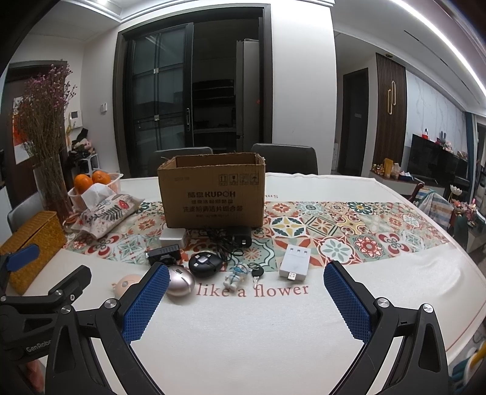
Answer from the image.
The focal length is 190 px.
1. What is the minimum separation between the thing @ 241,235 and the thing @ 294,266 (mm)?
72mm
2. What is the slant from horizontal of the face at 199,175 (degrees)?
89°
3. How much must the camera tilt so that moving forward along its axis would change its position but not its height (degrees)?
24°
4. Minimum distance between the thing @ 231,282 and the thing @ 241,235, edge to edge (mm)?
62mm
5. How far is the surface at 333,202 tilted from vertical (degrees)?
90°
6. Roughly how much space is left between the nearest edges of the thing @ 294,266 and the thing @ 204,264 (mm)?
98mm
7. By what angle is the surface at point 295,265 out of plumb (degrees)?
89°
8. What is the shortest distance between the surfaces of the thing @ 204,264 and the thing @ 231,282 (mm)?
19mm
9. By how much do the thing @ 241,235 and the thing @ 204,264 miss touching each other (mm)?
53mm
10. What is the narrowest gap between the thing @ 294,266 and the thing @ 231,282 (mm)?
53mm
